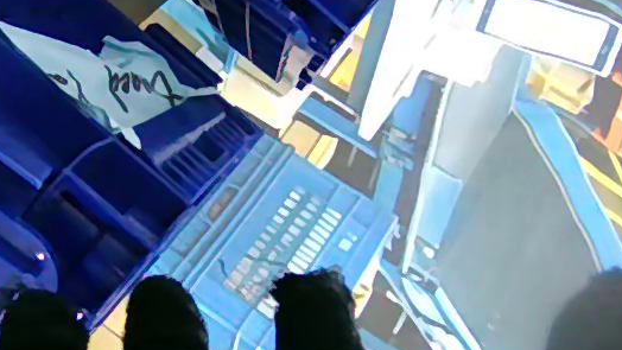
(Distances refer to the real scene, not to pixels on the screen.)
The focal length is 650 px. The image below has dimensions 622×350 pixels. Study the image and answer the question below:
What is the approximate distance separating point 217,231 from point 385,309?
0.480 feet

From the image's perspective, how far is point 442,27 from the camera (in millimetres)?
715

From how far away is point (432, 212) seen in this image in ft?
1.98

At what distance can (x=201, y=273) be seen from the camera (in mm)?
508

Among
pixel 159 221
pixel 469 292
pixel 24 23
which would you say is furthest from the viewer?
pixel 469 292

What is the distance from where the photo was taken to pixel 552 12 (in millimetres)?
775

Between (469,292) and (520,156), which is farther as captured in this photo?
(520,156)

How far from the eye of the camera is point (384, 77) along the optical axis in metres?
0.66

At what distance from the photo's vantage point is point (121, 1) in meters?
0.48

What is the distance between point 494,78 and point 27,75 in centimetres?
56.7

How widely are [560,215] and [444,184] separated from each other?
10.8 cm

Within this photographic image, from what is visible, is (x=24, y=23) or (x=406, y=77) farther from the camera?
(x=406, y=77)

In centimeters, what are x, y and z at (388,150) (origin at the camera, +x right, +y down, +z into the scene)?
(6.5, -2.2, 61.8)

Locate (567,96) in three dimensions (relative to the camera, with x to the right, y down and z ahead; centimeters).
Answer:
(24.3, -7.6, 72.0)

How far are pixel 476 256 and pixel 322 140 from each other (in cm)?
16.2

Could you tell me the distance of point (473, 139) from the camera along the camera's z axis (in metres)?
0.65

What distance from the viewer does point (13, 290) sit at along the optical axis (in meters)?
0.17

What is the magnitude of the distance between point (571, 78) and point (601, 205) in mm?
143

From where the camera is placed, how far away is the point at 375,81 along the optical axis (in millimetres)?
652

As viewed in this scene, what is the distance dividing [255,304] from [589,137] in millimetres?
380

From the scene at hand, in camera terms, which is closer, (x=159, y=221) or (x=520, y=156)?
(x=159, y=221)

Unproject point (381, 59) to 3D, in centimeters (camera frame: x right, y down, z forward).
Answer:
(6.3, -11.1, 66.8)

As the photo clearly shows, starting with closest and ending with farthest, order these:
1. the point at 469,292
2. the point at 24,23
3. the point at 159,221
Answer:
the point at 159,221 → the point at 24,23 → the point at 469,292
